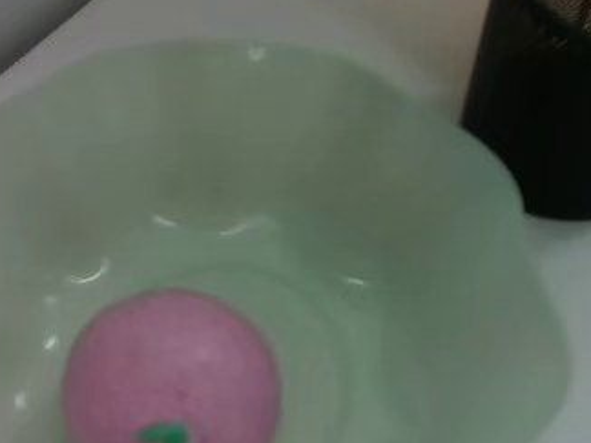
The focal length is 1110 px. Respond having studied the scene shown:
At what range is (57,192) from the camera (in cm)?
38.9

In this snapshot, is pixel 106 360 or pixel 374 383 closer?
pixel 106 360

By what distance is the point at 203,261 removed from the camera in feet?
1.340

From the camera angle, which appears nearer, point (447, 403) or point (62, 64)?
point (447, 403)

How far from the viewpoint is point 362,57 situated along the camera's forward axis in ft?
1.513

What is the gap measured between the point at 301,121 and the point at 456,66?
91mm

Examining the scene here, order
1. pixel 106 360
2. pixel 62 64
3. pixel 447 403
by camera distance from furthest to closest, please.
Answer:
pixel 62 64, pixel 447 403, pixel 106 360

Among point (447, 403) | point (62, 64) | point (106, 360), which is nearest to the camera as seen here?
point (106, 360)

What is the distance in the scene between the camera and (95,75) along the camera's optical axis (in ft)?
1.262

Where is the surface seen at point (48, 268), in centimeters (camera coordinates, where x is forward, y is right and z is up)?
(39.3, -8.7, -1.7)

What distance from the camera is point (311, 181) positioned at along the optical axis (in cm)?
40.6

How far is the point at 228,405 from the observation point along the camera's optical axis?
0.329 metres

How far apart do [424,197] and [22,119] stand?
138 mm

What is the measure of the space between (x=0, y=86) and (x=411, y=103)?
170 millimetres

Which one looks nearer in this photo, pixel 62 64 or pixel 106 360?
pixel 106 360

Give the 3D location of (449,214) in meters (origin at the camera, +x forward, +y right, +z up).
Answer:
(0.376, 0.052, 0.002)

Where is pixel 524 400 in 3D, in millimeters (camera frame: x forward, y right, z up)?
(333, 69, -54)

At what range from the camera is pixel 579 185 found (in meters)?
0.403

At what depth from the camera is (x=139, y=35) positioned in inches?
18.24

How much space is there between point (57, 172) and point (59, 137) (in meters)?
0.012

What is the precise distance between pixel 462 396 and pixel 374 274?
0.062 metres

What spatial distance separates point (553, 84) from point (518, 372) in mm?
96

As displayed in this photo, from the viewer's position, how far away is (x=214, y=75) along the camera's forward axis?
0.395 m
